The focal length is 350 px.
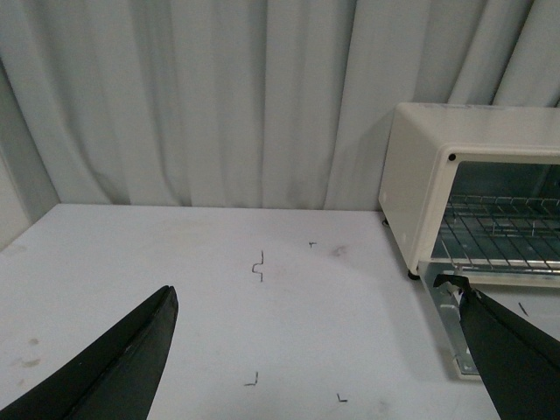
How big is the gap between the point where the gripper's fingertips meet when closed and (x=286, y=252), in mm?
441

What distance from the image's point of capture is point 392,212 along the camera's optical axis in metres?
0.538

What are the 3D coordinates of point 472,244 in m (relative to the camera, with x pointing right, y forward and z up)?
(0.271, 0.486, -0.041)

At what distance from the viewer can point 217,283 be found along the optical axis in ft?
1.573

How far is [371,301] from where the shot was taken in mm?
454

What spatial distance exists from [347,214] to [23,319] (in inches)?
19.70

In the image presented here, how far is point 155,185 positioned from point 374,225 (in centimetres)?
38.9

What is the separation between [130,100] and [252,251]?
29.8 centimetres

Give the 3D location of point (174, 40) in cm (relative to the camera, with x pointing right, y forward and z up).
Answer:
(-14.7, 48.4, 24.3)

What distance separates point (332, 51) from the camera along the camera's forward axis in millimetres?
493

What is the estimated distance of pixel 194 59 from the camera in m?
0.501

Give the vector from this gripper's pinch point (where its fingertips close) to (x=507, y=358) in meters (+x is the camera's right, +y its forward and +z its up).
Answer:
(0.045, -0.020, -0.012)

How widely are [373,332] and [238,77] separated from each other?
399 mm

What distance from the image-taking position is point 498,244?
482 millimetres

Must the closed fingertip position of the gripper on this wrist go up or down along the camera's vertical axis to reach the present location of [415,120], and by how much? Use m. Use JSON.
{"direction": "up", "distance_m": 0.146}

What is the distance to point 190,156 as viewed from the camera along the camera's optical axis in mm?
583

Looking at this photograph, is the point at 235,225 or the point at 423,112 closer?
the point at 423,112

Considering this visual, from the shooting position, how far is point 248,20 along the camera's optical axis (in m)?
0.478

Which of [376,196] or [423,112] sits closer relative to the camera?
[423,112]

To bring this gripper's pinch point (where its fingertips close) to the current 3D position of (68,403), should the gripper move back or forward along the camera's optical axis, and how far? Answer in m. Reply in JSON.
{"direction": "back", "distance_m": 0.042}

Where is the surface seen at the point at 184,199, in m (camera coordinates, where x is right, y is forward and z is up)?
(-0.175, 0.639, 0.028)

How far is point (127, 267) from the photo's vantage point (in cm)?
50.4

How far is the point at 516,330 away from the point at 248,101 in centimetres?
51.1

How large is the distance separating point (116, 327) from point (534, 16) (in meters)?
0.608

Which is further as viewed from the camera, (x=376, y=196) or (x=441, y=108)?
(x=376, y=196)
